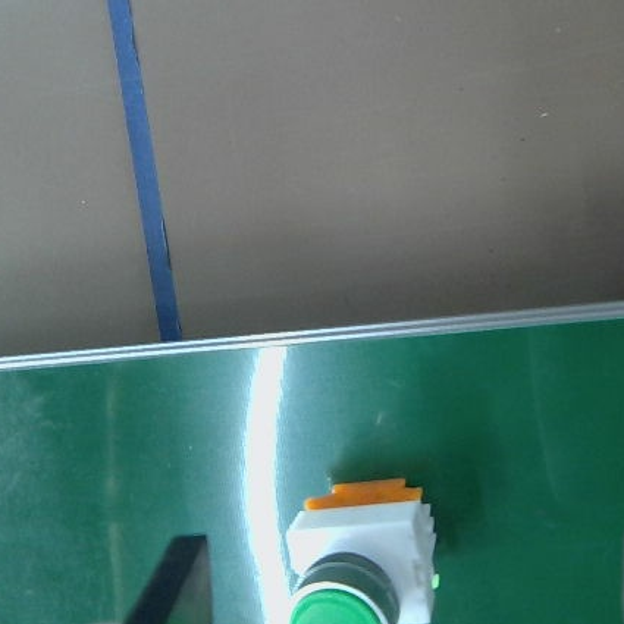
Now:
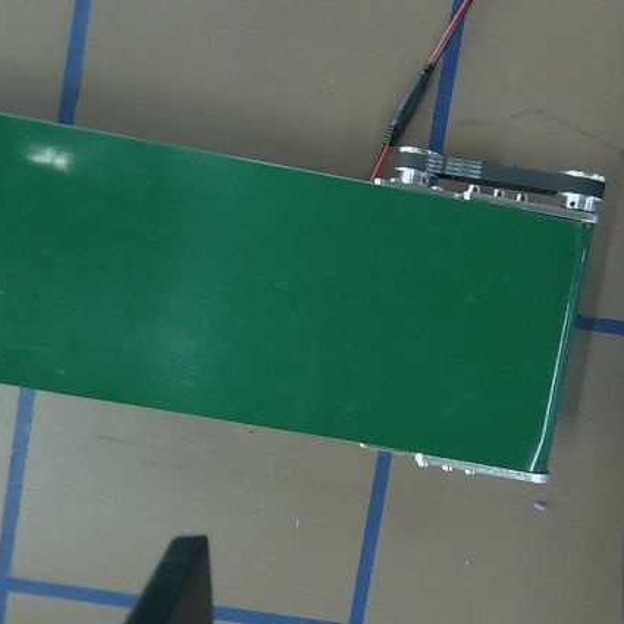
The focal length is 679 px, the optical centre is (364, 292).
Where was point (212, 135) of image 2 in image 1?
[372, 262]
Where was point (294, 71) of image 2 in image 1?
[471, 119]
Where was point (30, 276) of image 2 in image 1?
hidden
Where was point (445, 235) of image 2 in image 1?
out of view
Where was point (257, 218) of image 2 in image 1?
[496, 422]
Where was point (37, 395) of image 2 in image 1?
out of view
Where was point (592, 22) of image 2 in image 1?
out of view
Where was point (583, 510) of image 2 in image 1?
out of view
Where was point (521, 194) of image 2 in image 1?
out of view
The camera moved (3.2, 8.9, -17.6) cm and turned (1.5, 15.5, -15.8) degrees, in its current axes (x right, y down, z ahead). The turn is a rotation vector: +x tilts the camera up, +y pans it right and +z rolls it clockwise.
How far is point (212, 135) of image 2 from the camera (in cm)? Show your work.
Match in image 1: (372, 262)
Lens distortion: small
With the camera's turn undone = (372, 262) rotated by (-1.5, -15.5, 15.8) degrees = (193, 257)
Disparity in y = 257 - 135 = 122 px
Pixels from centre = 257 - 292 = -35 px
Depth = (focal length * move down - pixels from centre * move ahead) / disparity = (679 * 8.9 - (-35) * (-17.6)) / 122 = (6043.1 - 616) / 122 = 5427.1 / 122 = 44.5 cm
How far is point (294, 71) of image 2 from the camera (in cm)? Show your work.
Match in image 1: (471, 119)
Lens distortion: small
With the camera's turn undone = (471, 119) rotated by (-1.5, -15.5, 15.8) degrees = (328, 150)
Disparity in y = 150 - 71 = 79 px
Pixels from centre = 150 - 292 = -142 px
Depth = (focal length * move down - pixels from centre * move ahead) / disparity = (679 * 8.9 - (-142) * (-17.6)) / 79 = (6043.1 - 2499.2) / 79 = 3543.9 / 79 = 44.9 cm
